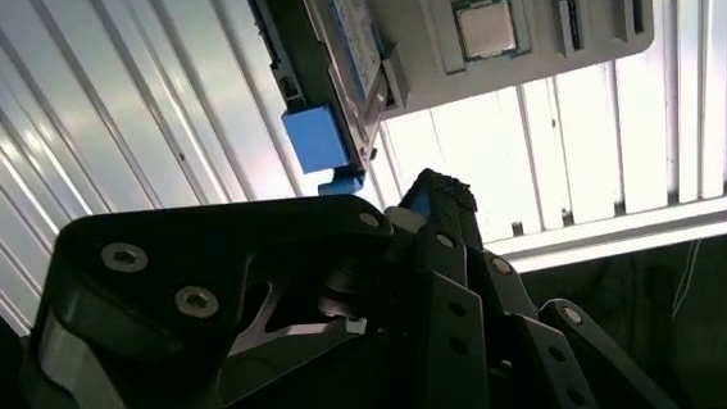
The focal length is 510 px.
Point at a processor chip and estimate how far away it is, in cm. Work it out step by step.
Pixel: (485, 22)
Endpoints: (481, 0), (492, 56)
Size in the image = sqrt((492 - 481)^2 + (56 - 0)^2) = 57 px
Physical size ≈ 3.3 cm
Distance from the camera = focal length * physical size / size in the image = 510 * 3.3 / 57 = 29.5 cm
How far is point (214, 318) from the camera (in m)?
0.07
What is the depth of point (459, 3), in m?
0.31
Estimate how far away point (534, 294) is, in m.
1.45
